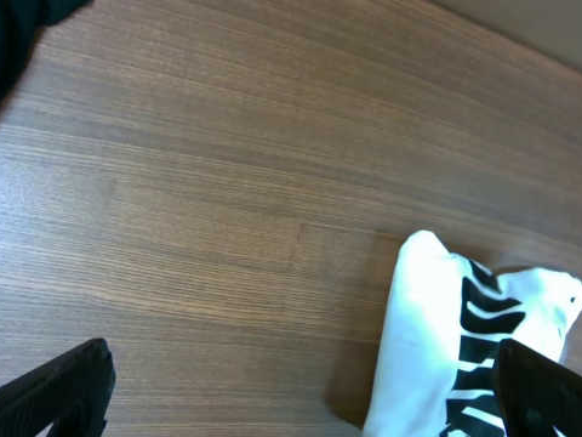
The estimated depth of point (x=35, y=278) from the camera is 309 mm.
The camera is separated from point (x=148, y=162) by 341 mm.
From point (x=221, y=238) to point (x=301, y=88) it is 167 mm.
